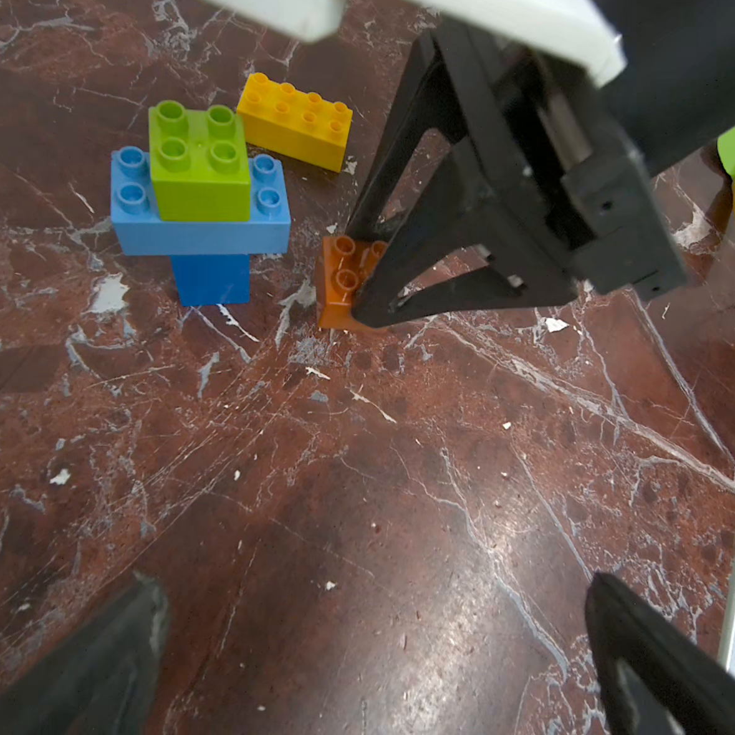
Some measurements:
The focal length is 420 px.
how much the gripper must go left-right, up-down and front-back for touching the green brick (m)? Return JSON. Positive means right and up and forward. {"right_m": -0.063, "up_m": 0.085, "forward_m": 0.101}
